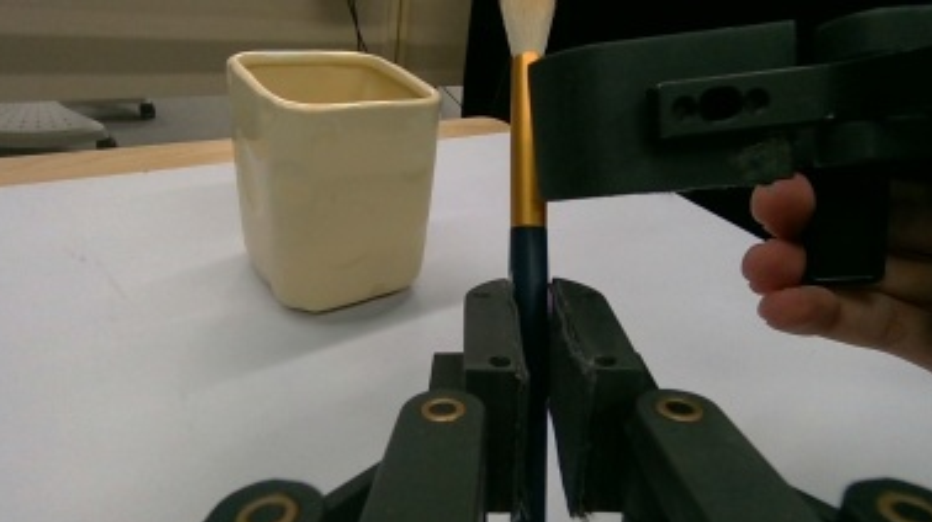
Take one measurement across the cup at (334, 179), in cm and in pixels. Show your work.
Real span ≈ 13.2 cm
Endpoints: (334, 52), (334, 306)
Span in pixels = 306 − 52 = 254 px
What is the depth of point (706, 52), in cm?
7.5
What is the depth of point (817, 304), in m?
0.154
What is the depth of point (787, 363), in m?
0.308
